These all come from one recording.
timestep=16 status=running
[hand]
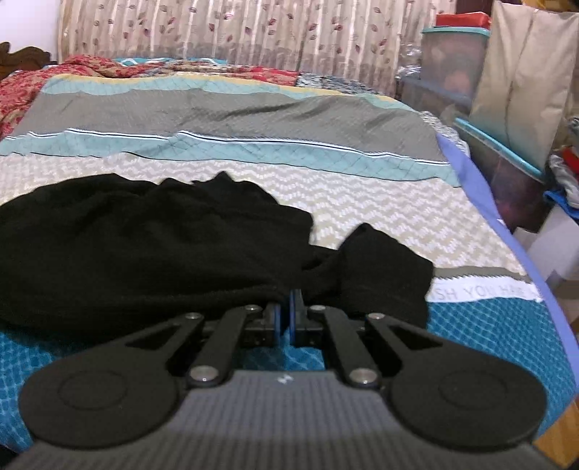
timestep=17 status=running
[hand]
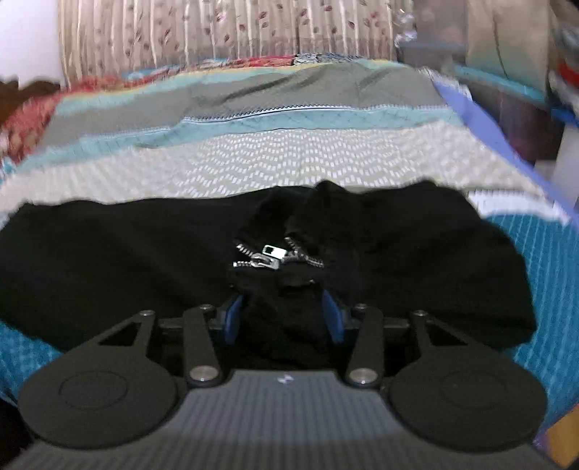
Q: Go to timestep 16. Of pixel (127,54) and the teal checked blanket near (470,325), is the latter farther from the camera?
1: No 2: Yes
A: 1
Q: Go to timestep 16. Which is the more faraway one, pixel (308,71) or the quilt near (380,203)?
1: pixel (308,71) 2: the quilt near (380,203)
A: 1
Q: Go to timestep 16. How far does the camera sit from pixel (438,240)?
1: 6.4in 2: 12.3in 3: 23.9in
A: 2
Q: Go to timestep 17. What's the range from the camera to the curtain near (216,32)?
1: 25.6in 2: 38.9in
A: 2
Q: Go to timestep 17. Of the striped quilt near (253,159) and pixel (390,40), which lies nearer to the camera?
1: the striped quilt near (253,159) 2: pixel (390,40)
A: 1
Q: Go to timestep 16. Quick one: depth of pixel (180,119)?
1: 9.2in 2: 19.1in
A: 2
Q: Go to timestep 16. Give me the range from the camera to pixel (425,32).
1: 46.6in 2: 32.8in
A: 2
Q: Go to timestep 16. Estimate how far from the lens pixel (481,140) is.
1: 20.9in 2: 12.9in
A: 1
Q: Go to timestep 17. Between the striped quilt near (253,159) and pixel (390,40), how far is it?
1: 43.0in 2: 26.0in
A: 1
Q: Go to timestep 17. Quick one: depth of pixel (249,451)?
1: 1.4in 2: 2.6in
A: 1
